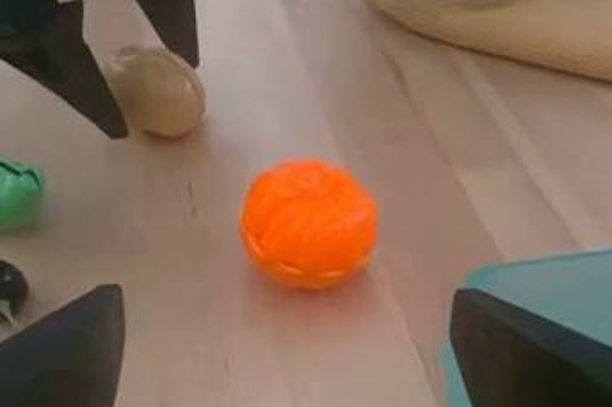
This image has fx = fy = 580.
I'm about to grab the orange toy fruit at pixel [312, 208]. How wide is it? About 50 mm.
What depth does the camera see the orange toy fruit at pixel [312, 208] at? About 212 mm.
